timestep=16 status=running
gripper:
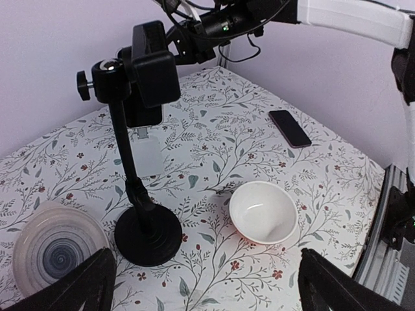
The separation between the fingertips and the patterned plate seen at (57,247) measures thirteen inches.
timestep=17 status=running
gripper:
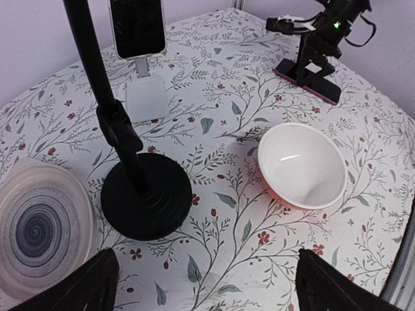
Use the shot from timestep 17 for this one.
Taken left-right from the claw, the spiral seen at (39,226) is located eight inches to the left.
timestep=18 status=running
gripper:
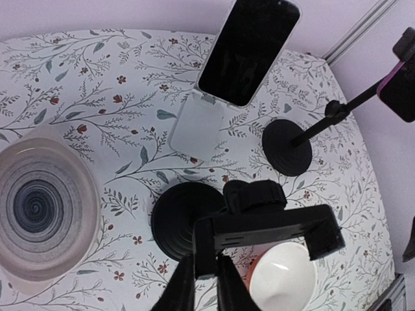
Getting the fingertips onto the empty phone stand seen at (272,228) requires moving one inch to the right, one inch up and zero inches forward.
